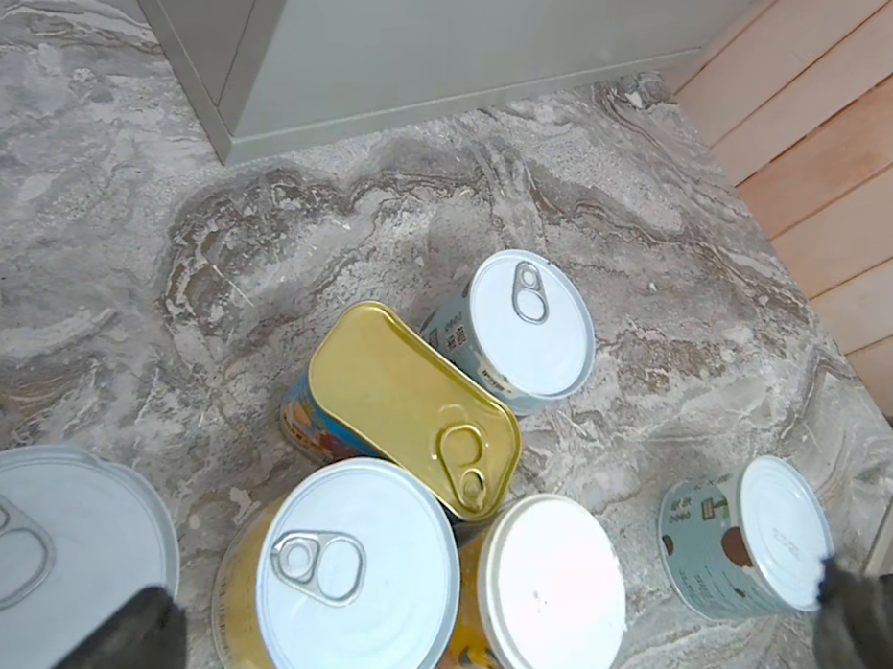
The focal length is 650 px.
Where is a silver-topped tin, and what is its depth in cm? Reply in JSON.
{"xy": [1, 578], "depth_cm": 17.6}
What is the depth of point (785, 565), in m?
0.34
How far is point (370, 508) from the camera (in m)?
0.24
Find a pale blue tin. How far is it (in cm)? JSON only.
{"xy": [524, 329], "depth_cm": 31.8}
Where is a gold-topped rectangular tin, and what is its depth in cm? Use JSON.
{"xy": [409, 403], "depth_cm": 28.0}
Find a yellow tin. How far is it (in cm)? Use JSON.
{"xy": [334, 583], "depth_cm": 22.1}
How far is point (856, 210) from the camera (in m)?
0.64
